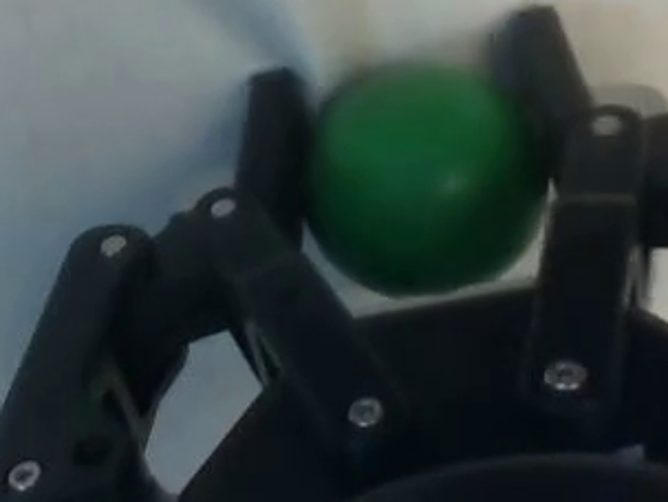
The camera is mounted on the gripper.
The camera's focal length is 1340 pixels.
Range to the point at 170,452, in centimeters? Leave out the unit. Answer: 31.2
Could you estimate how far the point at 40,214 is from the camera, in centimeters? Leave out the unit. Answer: 26.9
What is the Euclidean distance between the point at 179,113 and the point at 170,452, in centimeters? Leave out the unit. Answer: 9.1
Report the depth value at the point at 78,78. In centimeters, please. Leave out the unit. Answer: 25.2
